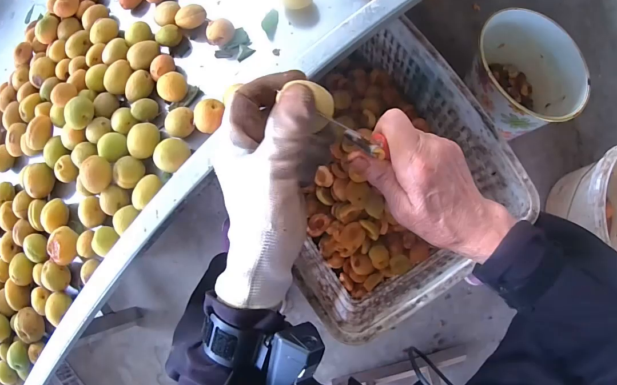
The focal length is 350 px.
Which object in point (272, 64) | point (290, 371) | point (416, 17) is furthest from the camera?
point (416, 17)

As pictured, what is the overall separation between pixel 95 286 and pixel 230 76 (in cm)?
27.6

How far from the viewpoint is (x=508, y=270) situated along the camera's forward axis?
0.797 feet

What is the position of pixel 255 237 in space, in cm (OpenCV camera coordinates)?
(-3.5, 2.9, 22.7)

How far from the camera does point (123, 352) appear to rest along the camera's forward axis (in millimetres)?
798

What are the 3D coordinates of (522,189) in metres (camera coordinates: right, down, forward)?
(0.310, -0.011, 0.446)

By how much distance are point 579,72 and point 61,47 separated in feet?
2.823

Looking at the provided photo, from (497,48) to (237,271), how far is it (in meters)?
0.697

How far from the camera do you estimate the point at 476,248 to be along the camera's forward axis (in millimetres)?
253

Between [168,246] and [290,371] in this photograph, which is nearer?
[290,371]

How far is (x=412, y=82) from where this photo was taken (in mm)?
597

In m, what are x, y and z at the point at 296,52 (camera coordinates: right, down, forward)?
(-0.014, -0.157, 0.374)

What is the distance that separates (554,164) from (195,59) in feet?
2.455

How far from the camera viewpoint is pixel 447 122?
1.829 ft

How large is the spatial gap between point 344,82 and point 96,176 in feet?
1.675

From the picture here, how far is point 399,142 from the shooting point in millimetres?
243

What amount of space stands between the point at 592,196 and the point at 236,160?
580mm

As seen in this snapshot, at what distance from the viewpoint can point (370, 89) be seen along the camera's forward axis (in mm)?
667

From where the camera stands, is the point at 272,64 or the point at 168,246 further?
the point at 168,246

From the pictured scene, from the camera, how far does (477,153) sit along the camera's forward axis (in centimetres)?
52.3

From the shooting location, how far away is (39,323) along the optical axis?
376 mm

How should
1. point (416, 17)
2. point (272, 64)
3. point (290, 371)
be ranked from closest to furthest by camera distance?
point (290, 371) < point (272, 64) < point (416, 17)
